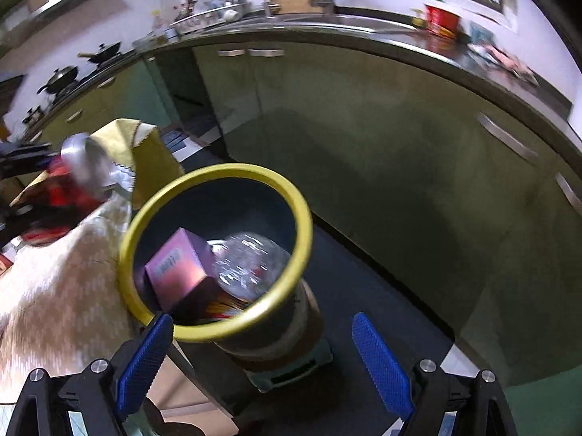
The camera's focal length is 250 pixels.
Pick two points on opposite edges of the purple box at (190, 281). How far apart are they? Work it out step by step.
True size ≈ 9.2 cm
Edges: (158, 250), (211, 301)
Size in pixels = sqrt((211 - 158)^2 + (301 - 250)^2) = 74 px
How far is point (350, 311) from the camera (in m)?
0.828
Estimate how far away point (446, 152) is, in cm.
34.6
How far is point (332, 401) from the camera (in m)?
0.668
